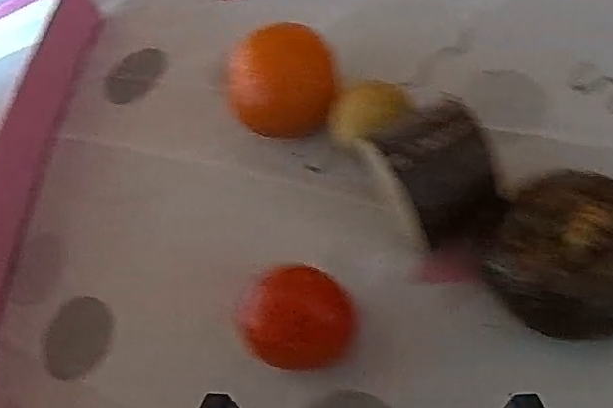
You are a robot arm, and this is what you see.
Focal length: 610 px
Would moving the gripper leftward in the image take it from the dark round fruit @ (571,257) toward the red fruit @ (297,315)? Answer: yes
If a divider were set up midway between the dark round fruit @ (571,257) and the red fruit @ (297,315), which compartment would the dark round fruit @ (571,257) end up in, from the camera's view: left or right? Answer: right
